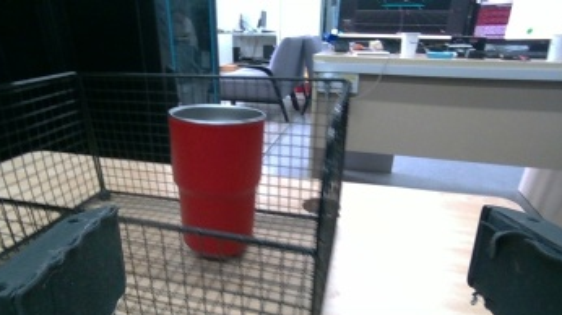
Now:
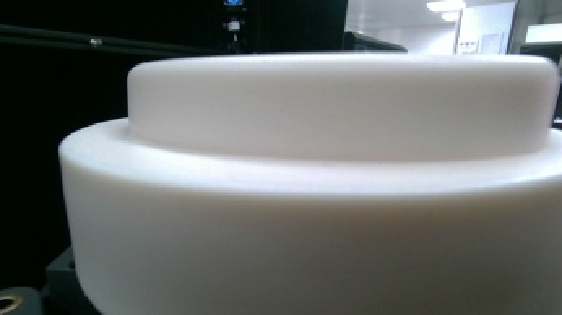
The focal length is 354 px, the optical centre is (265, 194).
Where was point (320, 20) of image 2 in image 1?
out of view
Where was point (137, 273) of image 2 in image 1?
out of view
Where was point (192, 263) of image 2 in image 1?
out of view
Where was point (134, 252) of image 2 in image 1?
out of view
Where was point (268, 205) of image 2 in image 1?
out of view
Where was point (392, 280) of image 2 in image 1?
out of view
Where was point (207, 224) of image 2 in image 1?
out of view
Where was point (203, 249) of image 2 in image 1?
out of view
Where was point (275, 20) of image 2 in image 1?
out of view
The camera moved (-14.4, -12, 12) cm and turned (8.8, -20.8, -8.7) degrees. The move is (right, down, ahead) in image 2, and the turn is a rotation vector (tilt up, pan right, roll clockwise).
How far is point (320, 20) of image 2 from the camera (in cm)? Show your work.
Same point in image 1: out of view, so can't triangulate
Estimated depth ≈ 130.1 cm
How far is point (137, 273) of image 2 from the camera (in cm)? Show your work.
Same point in image 1: out of view, so can't triangulate
Estimated depth ≈ 6.0 cm
